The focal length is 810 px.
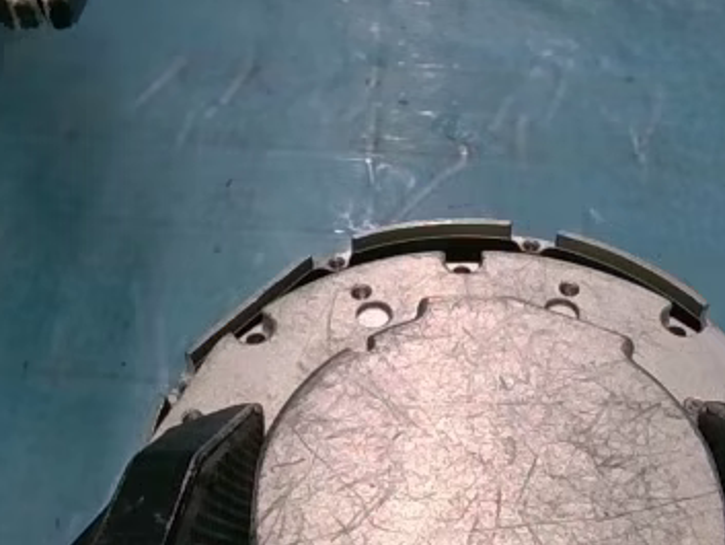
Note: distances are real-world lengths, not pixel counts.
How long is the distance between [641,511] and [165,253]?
0.13 meters

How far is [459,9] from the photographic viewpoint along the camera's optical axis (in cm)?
27.8

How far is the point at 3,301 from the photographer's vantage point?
0.560ft

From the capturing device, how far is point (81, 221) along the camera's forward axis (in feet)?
0.62

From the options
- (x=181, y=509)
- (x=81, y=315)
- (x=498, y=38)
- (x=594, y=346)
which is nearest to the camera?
(x=181, y=509)

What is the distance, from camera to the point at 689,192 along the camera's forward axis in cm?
21.4

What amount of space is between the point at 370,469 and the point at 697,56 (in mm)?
230

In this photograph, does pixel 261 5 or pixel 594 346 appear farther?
pixel 261 5

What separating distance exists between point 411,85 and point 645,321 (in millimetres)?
146

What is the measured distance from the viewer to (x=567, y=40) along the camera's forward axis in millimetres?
268

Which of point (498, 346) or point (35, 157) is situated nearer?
point (498, 346)

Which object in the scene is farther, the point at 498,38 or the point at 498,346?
the point at 498,38

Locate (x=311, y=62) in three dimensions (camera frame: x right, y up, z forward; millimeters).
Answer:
(-15, 61, 246)

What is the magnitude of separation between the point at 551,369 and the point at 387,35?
18.8 cm

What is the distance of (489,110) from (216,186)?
83 mm

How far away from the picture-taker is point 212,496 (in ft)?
0.25

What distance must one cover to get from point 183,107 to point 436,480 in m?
0.17

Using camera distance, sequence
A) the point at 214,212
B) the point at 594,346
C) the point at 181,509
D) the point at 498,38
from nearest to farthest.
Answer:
1. the point at 181,509
2. the point at 594,346
3. the point at 214,212
4. the point at 498,38

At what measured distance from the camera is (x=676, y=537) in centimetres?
7.7

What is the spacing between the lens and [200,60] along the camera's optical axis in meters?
0.24

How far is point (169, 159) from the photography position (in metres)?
0.21

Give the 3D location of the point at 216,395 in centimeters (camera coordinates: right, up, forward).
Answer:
(-1.9, -1.6, 10.4)

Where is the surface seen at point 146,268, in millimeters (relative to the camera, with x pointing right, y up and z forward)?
(-47, 1, 180)
